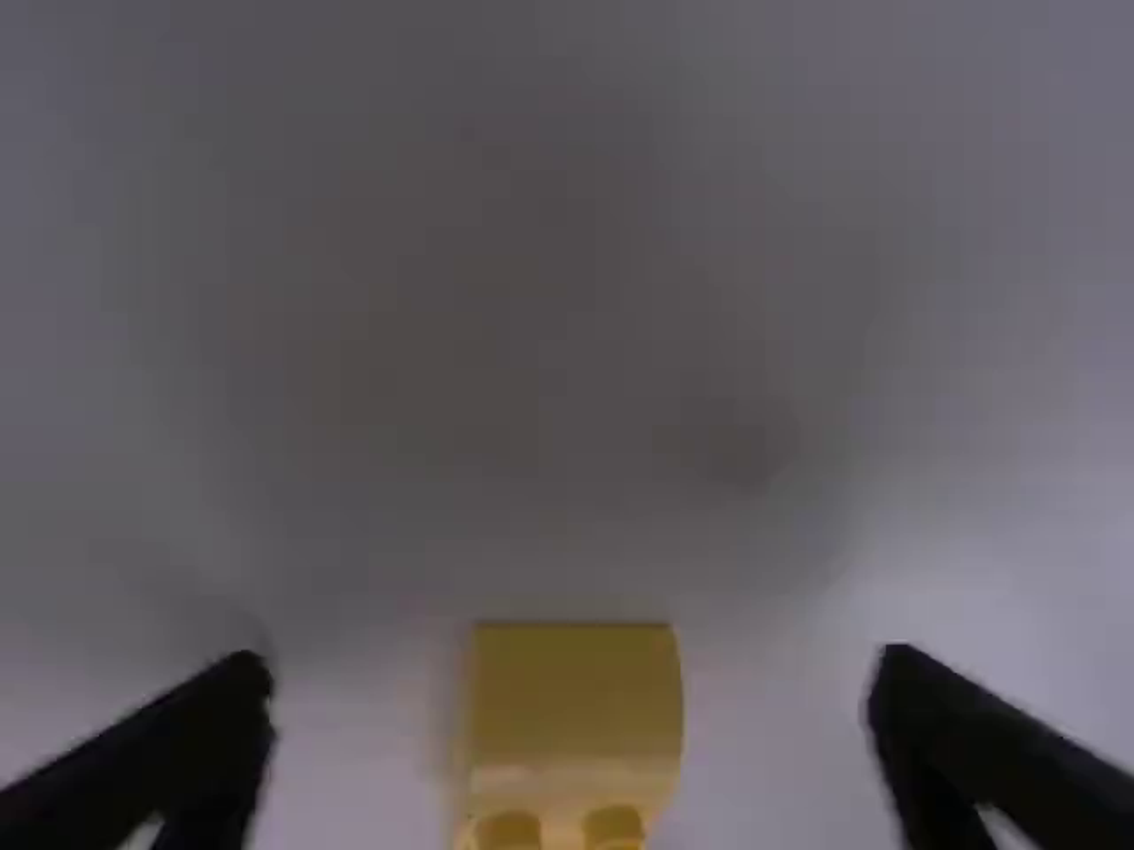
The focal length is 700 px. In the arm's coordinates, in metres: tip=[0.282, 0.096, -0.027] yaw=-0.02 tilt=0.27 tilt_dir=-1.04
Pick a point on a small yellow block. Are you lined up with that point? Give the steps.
Small yellow block: at (571, 718)
Where the gripper would land: (565, 631)
Offset right in the picture ~ -0.001 m
Offset up in the picture ~ -0.009 m
Picture right, in the arm's axes = (cos(yaw), sin(yaw)) = (cos(-0.02), sin(-0.02)) = (1.000, -0.020)
Picture up, in the arm's axes = (-sin(yaw), cos(yaw)) = (0.020, 1.000)
Move = offset right * picture right + offset up * picture up = -0.001 * (1.000, -0.020) + (-0.009) * (0.020, 1.000) = (-0.001, -0.009) m
New position = tip + move = (0.282, 0.096) + (-0.001, -0.009) = (0.281, 0.087) m
Length of the move = sqrt((-0.001)**2 + (-0.009)**2) = 0.009 m
Lined up (within 0.02 m)? 0.009 < 0.02, so yes
